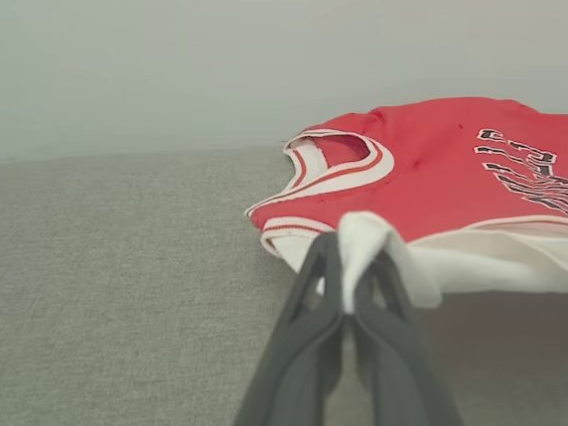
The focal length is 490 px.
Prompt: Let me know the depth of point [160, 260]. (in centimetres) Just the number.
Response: 30.1

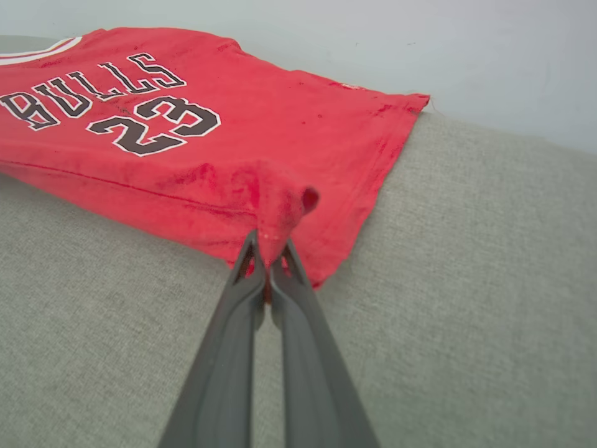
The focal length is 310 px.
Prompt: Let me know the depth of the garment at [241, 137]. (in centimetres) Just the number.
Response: 23.9

